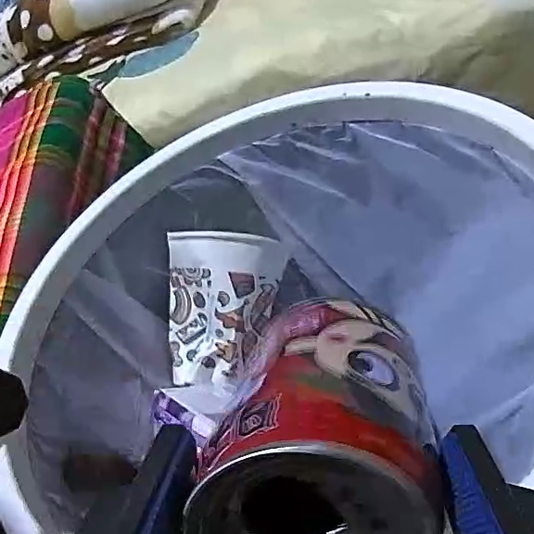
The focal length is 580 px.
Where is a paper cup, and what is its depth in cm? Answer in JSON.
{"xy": [225, 274], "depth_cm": 27.4}
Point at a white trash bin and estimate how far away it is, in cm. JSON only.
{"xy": [431, 203], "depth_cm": 26.6}
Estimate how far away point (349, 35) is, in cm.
48.9
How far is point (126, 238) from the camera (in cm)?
27.3
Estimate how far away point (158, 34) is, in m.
0.623
